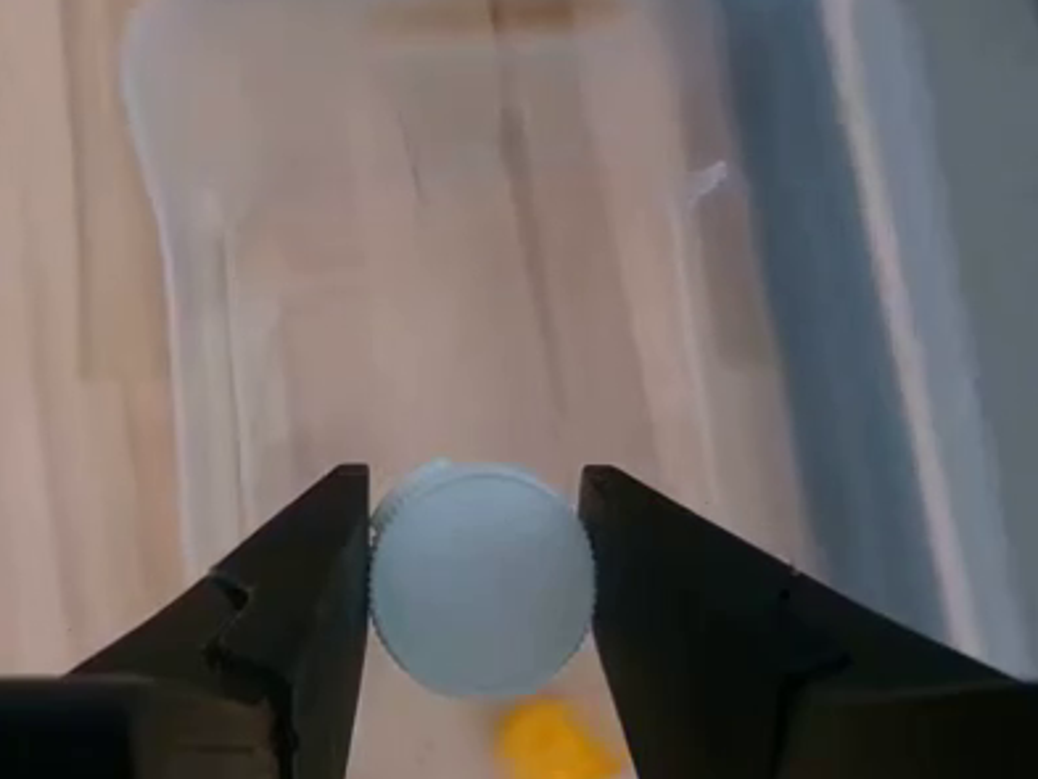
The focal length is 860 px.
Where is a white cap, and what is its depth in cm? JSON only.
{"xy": [482, 574], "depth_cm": 9.5}
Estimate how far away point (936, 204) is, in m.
0.23
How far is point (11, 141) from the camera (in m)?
0.22
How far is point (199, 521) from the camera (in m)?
0.21
